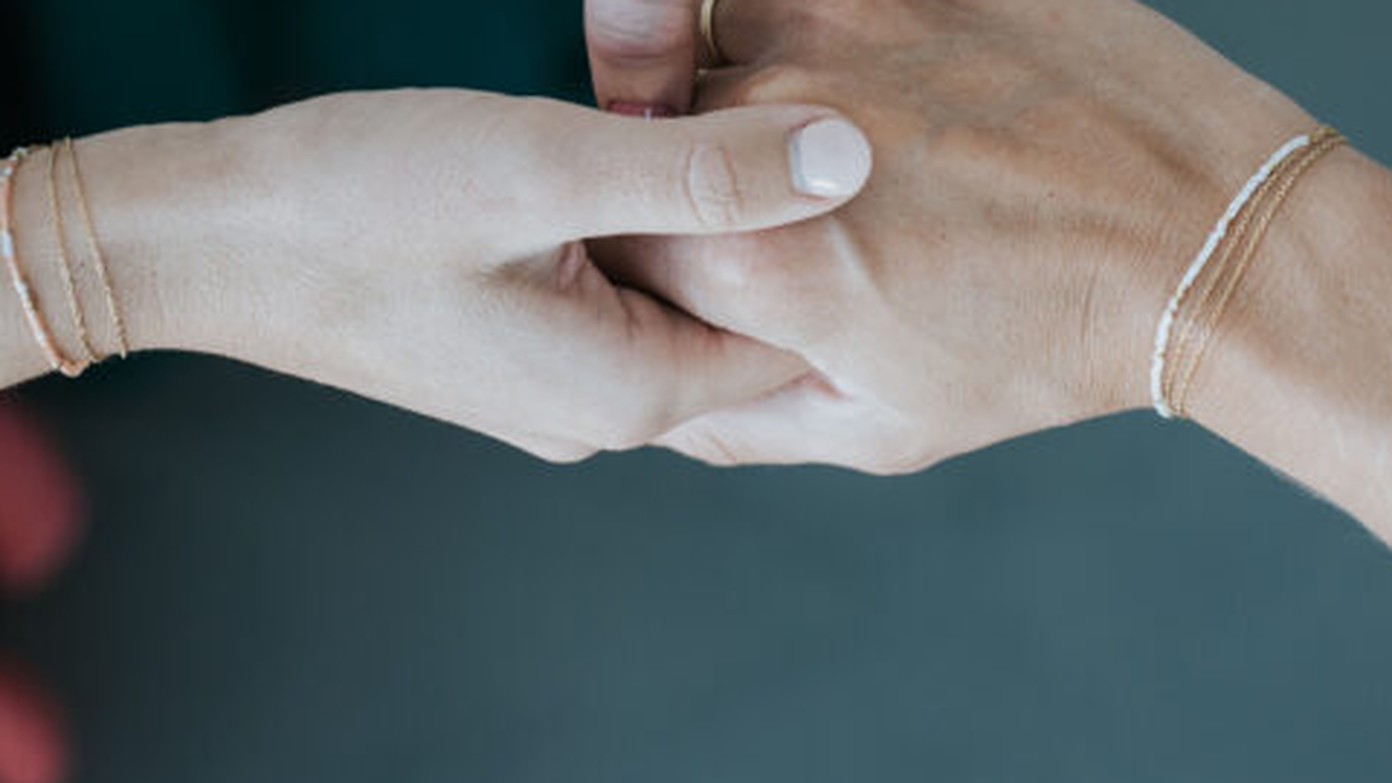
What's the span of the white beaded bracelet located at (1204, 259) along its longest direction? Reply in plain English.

It measures roughly 5.6cm.

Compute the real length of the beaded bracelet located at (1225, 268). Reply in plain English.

Around 6.0cm, longest side.

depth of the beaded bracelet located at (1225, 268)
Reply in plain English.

Around 54.1cm.

